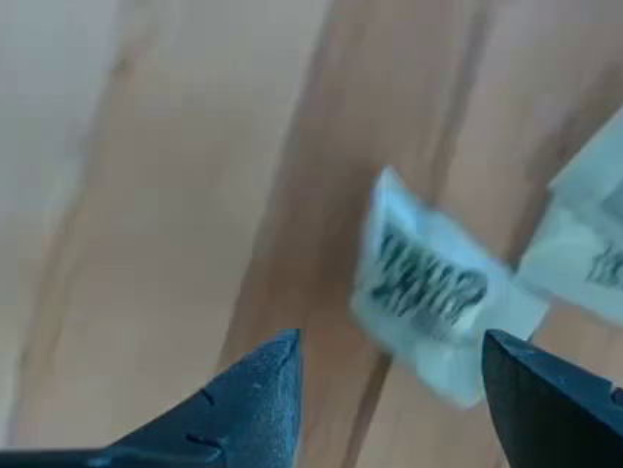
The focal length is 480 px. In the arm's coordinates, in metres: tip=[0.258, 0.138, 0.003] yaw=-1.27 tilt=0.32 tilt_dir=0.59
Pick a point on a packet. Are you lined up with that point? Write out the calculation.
Packet: pixel (431, 300)
Spot straight below the gripper: (398, 336)
Offset right in the picture ≈ 0.008 m
Offset up in the picture ≈ 0.010 m
Picture right, in the arm's axes = (cos(yaw), sin(yaw)) = (cos(-1.27), sin(-1.27)) = (0.296, -0.955)
Picture up, in the arm's axes = (-sin(yaw), cos(yaw)) = (0.955, 0.296)
Move = offset right × picture right + offset up × picture up = 0.008 × (0.296, -0.955) + 0.010 × (0.955, 0.296) = (0.012, -0.005) m
Target = tip + move = (0.258, 0.138) + (0.012, -0.005) = (0.270, 0.133) m
Distance to move = √(0.012² + (-0.005)²) = 0.013 m
Lined up (within 0.02 m)? 0.013 < 0.02, so yes
